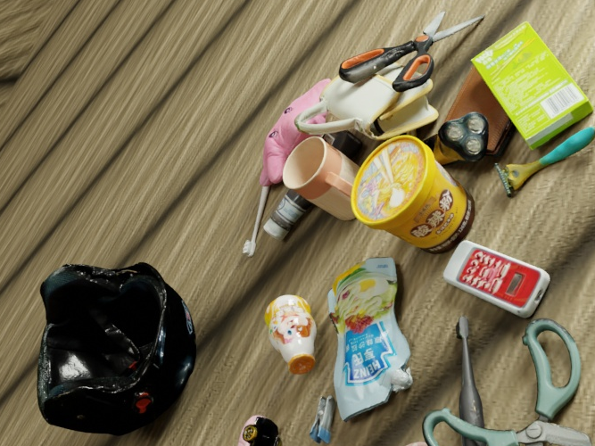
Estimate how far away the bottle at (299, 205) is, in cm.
123.5
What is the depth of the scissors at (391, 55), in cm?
113.7
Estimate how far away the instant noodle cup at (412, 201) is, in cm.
98.9
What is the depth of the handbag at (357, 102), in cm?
114.7
